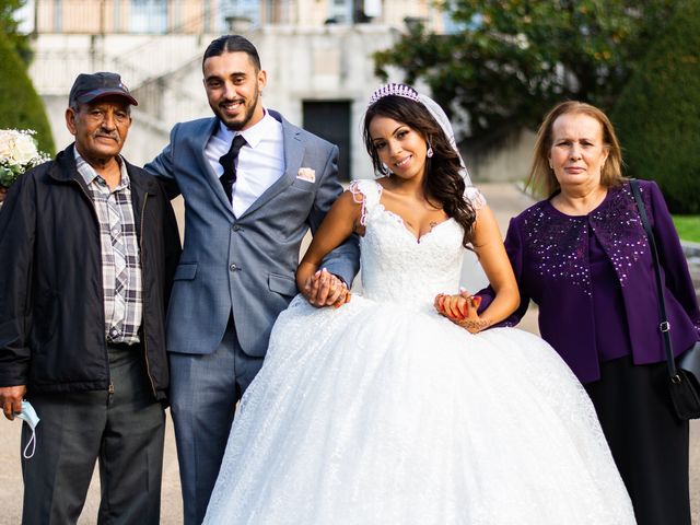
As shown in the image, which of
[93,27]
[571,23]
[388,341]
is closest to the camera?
[388,341]

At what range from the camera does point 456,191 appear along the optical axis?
12.8ft

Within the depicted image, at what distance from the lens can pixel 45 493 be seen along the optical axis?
12.3 ft

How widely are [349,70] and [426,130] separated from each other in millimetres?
16839

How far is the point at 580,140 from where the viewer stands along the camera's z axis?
3.95m

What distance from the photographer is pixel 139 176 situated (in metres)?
3.95

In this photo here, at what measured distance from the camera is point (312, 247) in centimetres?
404

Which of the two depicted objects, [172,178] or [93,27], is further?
[93,27]

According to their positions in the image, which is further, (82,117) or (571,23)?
(571,23)

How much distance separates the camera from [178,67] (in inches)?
827

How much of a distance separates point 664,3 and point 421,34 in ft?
12.5

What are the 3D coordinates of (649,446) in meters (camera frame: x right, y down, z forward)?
(1.07, 0.66, 3.80)

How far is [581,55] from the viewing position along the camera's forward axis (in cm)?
1692

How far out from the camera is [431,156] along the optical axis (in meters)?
3.96

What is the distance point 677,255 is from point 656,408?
0.57 meters

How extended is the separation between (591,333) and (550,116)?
860 millimetres

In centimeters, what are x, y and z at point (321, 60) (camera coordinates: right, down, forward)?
(-56, -388, 2042)

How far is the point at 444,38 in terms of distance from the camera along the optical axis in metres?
17.2

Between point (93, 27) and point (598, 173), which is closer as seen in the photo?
point (598, 173)

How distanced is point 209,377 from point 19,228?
34.0 inches

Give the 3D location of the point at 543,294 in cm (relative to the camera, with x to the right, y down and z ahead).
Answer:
(73, 12, 400)

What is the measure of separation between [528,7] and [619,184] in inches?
509

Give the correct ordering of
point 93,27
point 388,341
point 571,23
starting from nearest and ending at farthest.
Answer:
point 388,341, point 571,23, point 93,27
